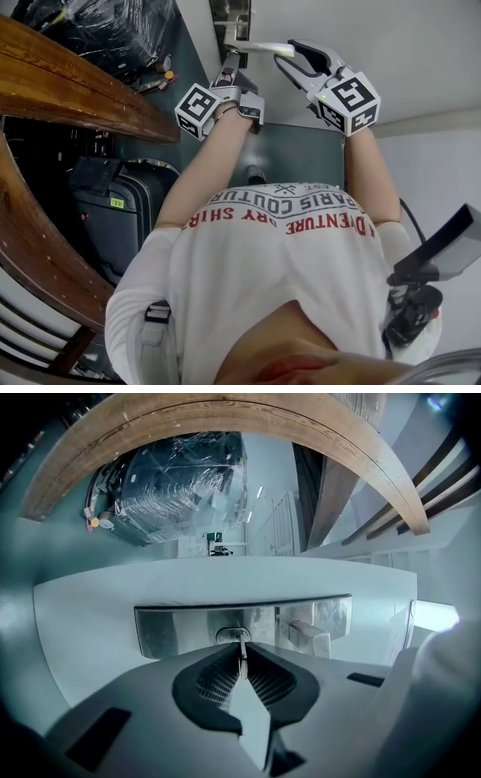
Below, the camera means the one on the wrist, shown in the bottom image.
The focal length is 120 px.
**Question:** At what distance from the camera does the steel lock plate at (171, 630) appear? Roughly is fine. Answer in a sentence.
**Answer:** The distance from the camera to the steel lock plate at (171, 630) comes out to 126 mm.

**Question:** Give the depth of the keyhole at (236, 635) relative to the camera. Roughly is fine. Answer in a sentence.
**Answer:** From the viewpoint of this photo, the keyhole at (236, 635) is 131 mm away.

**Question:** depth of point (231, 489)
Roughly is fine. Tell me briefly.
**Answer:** Measured from the camera, point (231, 489) is 543 mm away.

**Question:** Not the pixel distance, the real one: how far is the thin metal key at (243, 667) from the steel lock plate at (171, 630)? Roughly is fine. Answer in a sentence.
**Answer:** As the crow flies, the thin metal key at (243, 667) to the steel lock plate at (171, 630) is 95 mm.

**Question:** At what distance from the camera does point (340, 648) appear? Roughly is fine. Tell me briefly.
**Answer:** From the lens, point (340, 648) is about 168 mm away.

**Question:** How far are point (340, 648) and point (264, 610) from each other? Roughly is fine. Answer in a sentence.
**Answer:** A straight line from point (340, 648) to point (264, 610) would be 192 mm long.

